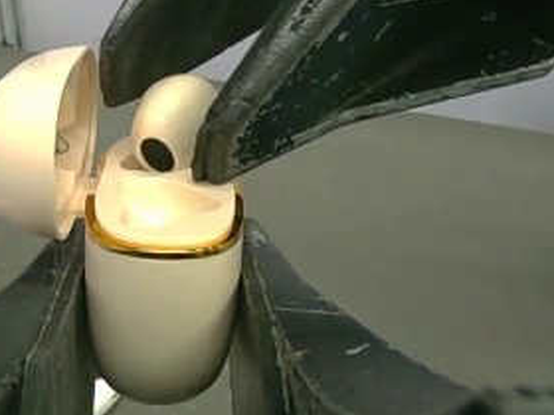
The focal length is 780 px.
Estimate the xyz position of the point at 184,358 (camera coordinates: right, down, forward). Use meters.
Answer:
(-0.013, 0.020, 0.105)

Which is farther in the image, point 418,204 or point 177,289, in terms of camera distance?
point 418,204

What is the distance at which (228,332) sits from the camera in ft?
0.37

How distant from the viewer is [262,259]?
4.83 inches

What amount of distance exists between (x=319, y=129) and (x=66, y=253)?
0.05 metres

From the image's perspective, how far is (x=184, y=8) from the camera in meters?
0.13

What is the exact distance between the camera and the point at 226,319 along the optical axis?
109 mm

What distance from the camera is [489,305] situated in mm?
540

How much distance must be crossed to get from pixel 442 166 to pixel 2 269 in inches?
15.03

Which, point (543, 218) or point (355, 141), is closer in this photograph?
point (543, 218)

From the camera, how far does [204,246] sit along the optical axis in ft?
0.33

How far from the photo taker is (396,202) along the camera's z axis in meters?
0.65

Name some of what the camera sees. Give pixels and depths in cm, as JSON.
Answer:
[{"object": "cream charging case", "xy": [159, 325], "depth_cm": 10.2}]

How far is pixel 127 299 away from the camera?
101 mm

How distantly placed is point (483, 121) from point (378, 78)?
0.74 metres

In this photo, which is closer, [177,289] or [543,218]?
[177,289]

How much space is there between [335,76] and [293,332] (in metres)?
0.05

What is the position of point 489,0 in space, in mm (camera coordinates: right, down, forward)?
(39, -39, 149)
